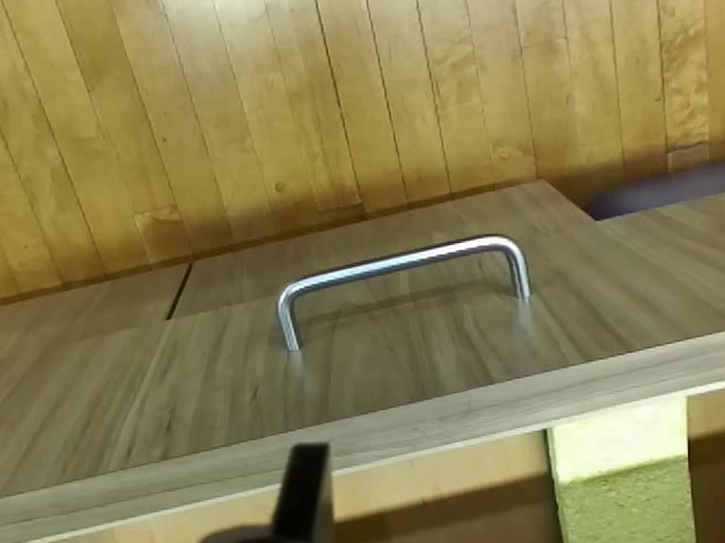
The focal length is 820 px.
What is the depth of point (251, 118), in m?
1.008
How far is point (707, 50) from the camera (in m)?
1.028
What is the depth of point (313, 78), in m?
0.996
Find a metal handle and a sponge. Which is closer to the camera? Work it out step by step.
Metal handle: at (387, 264), depth ≈ 33.9 cm
Sponge: at (621, 449), depth ≈ 40.8 cm
Depths: 33.9 < 40.8
Closer: metal handle
